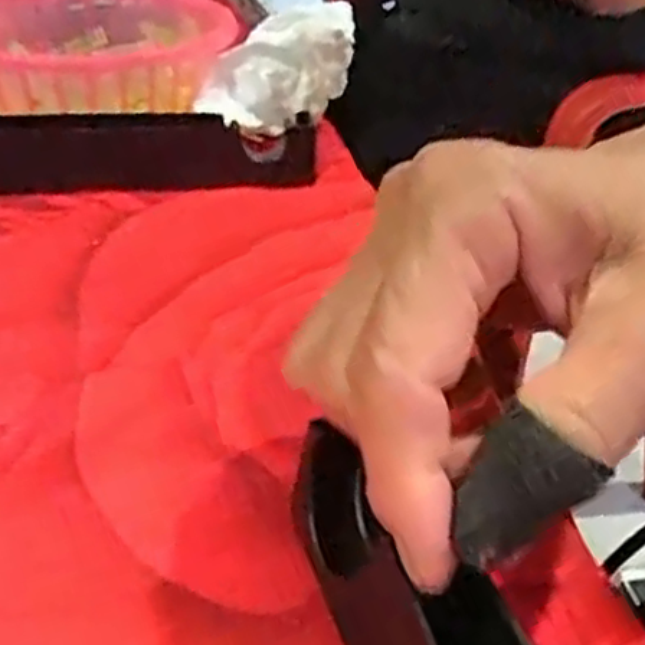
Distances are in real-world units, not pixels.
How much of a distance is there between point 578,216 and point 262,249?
0.201 metres

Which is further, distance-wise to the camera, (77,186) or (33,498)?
(77,186)

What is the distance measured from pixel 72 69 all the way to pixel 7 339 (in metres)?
0.167

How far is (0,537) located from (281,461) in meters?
0.074

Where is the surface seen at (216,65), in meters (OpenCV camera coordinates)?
(-0.053, -0.130, 0.463)

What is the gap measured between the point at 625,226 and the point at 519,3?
1.552ft

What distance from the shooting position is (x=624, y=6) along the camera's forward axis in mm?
606

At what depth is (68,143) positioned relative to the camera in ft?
1.305

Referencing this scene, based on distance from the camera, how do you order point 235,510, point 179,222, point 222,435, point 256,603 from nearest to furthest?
point 256,603
point 235,510
point 222,435
point 179,222

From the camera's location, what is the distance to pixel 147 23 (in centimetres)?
54.6

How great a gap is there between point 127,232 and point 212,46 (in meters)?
0.135

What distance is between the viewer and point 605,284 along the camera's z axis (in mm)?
187

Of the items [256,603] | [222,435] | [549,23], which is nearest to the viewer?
[256,603]

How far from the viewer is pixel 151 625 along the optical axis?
210 mm

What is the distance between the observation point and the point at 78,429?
26.2 centimetres

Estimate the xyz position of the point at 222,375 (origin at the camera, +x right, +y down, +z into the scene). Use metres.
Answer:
(-0.031, 0.016, 0.289)

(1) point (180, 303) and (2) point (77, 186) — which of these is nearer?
(1) point (180, 303)

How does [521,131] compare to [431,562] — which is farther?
[521,131]

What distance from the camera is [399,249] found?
18.6 centimetres

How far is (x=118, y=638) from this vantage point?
0.678 ft

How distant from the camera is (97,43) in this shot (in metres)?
0.545

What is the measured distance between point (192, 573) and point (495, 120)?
488mm

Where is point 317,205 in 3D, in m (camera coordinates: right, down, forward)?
(-0.002, -0.053, 0.410)
